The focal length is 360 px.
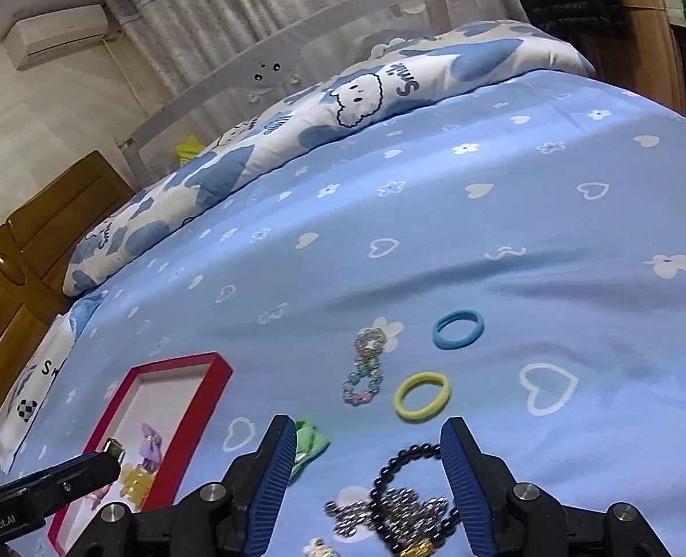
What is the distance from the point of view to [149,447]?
0.29 m

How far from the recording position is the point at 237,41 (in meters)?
1.80

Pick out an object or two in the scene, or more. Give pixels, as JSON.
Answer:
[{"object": "black bead bracelet", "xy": [409, 499]}]

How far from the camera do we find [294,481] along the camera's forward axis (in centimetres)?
21.3

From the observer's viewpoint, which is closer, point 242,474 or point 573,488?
point 242,474

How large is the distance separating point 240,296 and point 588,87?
29.84 inches

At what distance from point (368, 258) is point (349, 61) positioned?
131.8 cm

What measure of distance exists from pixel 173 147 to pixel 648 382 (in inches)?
78.13

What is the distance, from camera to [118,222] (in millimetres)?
1228

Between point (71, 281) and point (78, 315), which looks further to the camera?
point (71, 281)

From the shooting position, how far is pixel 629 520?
48 millimetres

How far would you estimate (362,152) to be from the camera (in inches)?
28.12

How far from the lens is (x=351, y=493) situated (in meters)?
0.19

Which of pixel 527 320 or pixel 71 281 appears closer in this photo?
pixel 527 320

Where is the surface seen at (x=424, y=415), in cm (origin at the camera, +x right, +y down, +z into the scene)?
(5.1, 8.5, 20.6)

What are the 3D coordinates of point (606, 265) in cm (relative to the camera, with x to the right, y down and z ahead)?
(20.0, -1.8, 21.8)

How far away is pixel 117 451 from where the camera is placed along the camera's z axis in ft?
1.07

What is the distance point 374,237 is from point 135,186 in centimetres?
187.7
